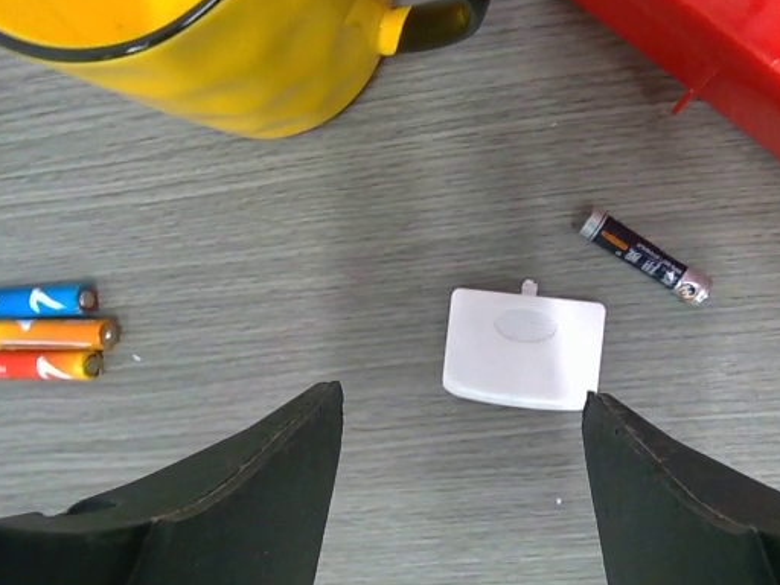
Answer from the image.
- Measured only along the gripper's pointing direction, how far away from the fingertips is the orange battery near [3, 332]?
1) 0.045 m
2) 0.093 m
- 1
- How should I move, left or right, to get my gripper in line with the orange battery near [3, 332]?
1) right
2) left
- 2
